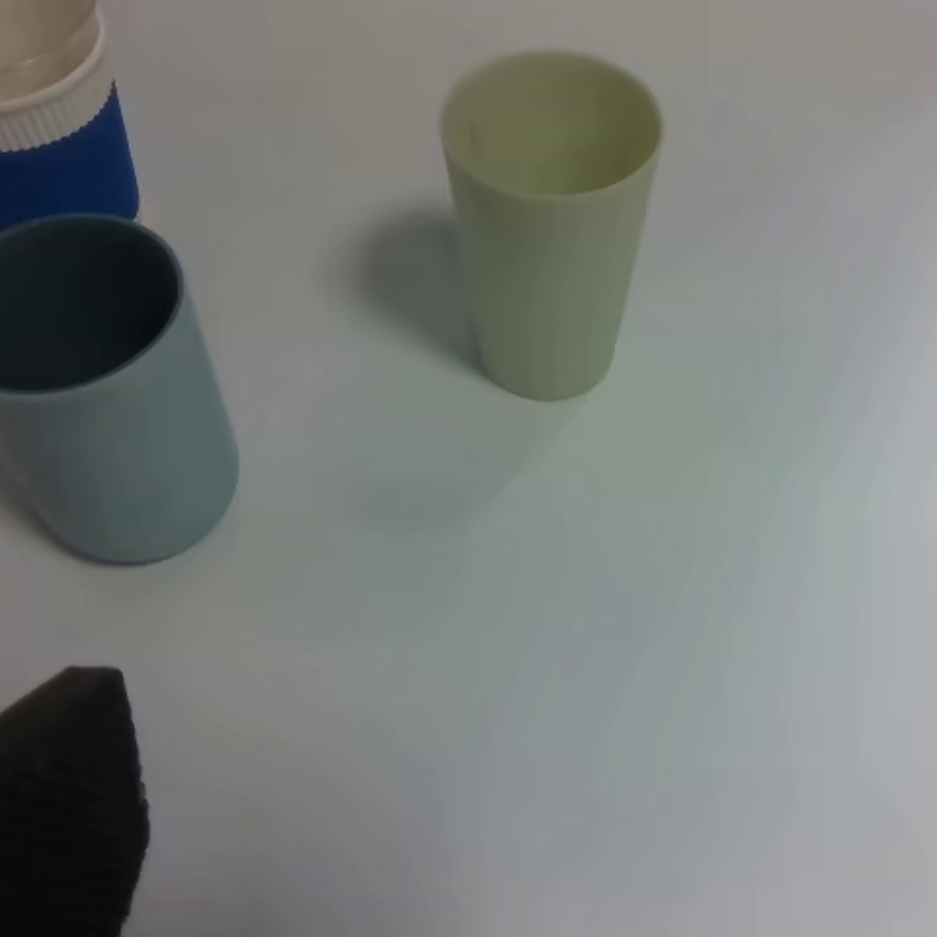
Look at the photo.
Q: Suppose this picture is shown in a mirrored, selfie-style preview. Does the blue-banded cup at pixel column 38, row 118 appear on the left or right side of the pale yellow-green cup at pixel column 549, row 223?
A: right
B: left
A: A
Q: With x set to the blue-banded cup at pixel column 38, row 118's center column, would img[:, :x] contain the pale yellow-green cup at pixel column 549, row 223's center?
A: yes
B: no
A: B
